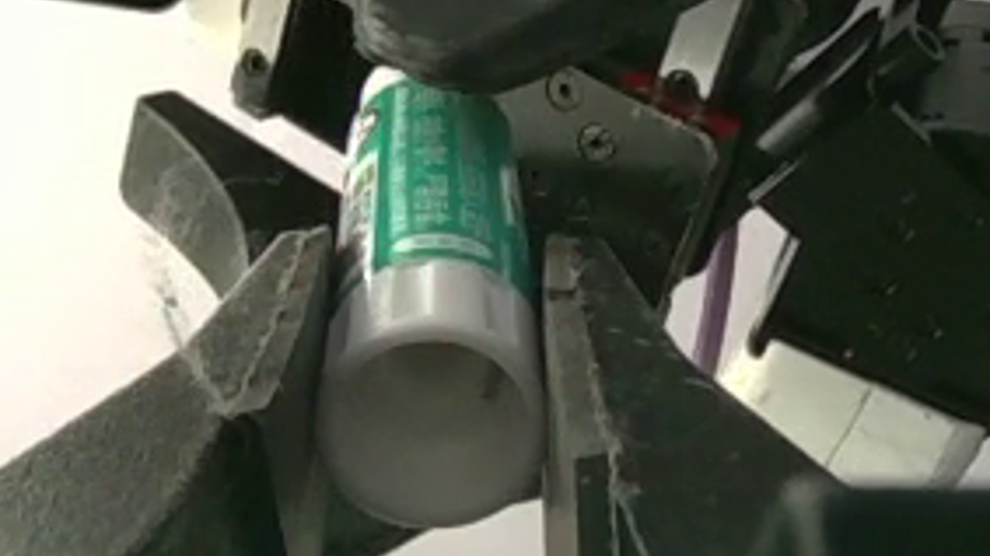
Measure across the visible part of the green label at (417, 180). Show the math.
Physical size ≈ 1.8 cm
Opposite edges: (347, 171), (521, 194)
Apparent size = sqrt((521 - 347)^2 + (194 - 171)^2) = 176 px
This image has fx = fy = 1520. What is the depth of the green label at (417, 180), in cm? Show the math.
Distance = focal length * physical size / apparent size = 1520 * 1.8 / 176 = 15.5 cm
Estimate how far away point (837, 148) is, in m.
0.297
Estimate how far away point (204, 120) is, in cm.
26.5
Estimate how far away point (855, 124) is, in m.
0.295
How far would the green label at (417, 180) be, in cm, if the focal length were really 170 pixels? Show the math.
Distance = focal length * physical size / apparent size = 170 * 1.8 / 176 = 1.7 cm
